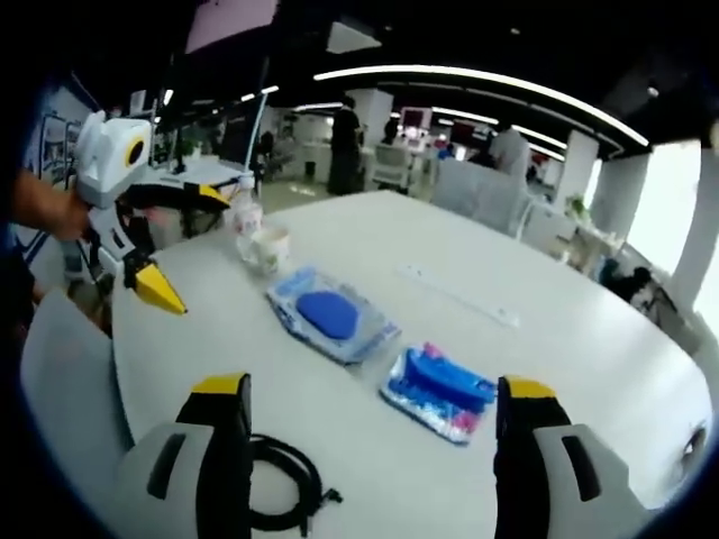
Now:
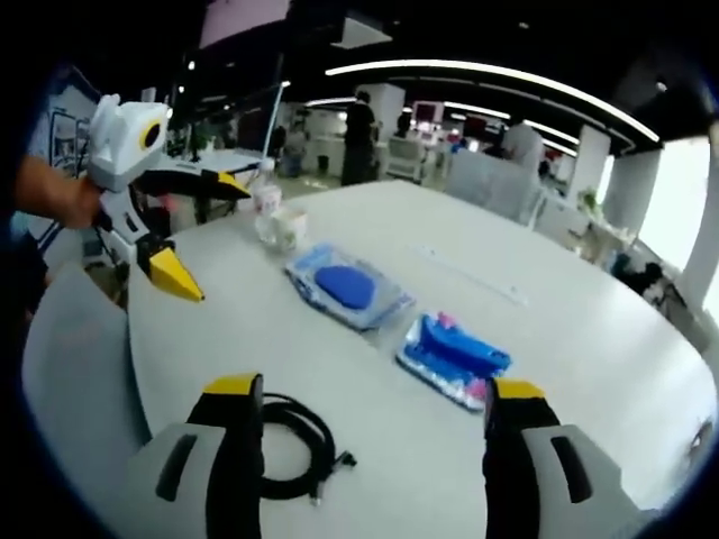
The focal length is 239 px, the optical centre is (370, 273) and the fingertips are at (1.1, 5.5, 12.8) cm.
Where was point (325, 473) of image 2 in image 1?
[313, 508]
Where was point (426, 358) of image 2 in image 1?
[410, 392]
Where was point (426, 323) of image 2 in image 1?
[411, 357]
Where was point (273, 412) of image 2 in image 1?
[259, 449]
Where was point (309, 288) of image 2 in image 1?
[290, 316]
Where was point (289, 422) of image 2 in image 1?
[275, 460]
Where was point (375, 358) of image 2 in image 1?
[359, 393]
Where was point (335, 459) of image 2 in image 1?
[322, 496]
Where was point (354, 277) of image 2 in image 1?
[337, 304]
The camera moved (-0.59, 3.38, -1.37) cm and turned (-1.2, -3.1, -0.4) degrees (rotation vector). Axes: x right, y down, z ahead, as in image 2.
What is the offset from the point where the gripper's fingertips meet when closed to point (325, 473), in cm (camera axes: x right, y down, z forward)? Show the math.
In image 1: (313, 508)
Lens distortion: too large to triangulate
Depth ≈ 14.6 cm
Right of the camera ≈ -3.8 cm
Down from the camera ≈ 17.0 cm
From the fingertips = (right, down, depth) - fingertips = (-3.8, 17.0, 14.6) - (1.1, 5.5, 12.8) = (-4.9, 11.5, 1.8) cm
Between the fingers? no
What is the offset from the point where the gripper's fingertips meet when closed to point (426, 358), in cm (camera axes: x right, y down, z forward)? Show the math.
In image 1: (410, 392)
Lens distortion: too large to triangulate
Depth ≈ 27.3 cm
Right of the camera ≈ 6.8 cm
Down from the camera ≈ 10.5 cm
From the fingertips = (right, down, depth) - fingertips = (6.8, 10.5, 27.3) - (1.1, 5.5, 12.8) = (5.7, 5.0, 14.5) cm
Between the fingers? no
